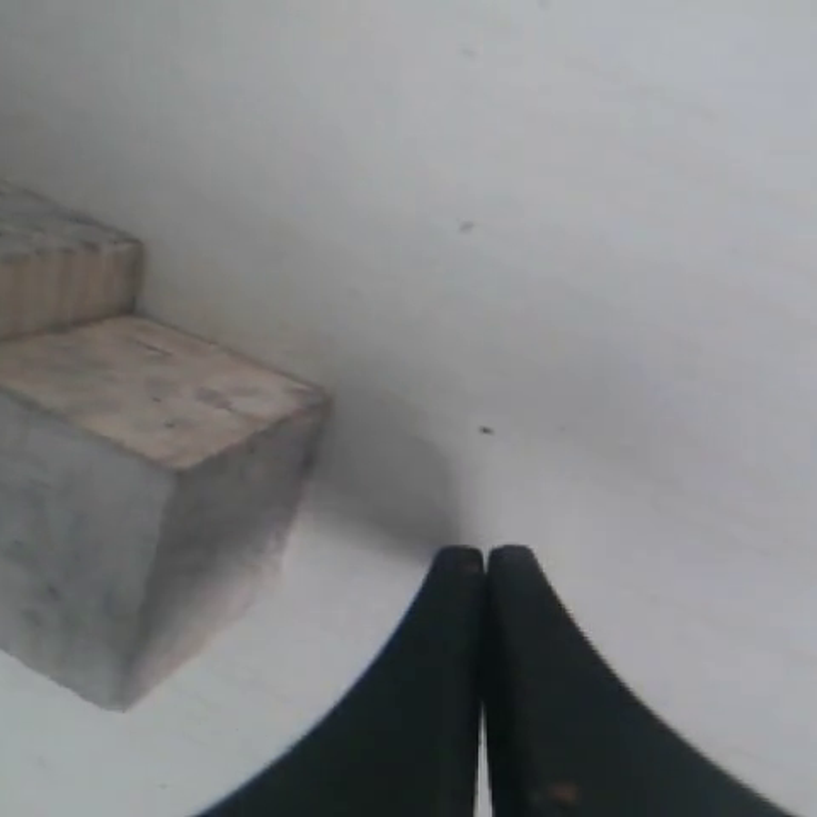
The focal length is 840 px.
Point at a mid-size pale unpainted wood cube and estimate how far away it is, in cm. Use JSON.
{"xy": [121, 460], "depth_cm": 10.4}
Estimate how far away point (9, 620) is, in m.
0.116
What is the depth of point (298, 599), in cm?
15.0
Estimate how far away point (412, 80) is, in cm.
12.0
